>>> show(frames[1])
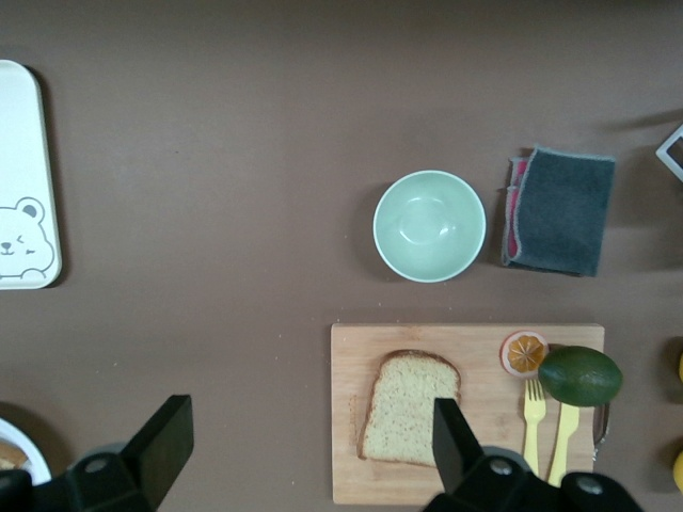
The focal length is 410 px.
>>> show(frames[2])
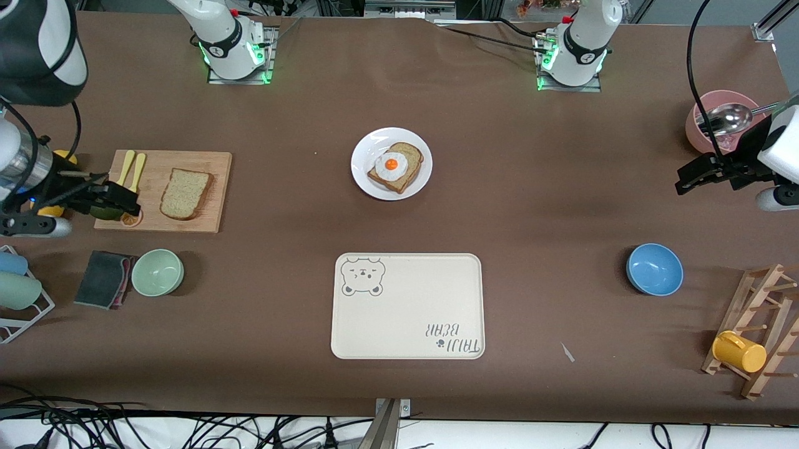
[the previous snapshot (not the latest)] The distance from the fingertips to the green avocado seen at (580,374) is 0.389 meters.
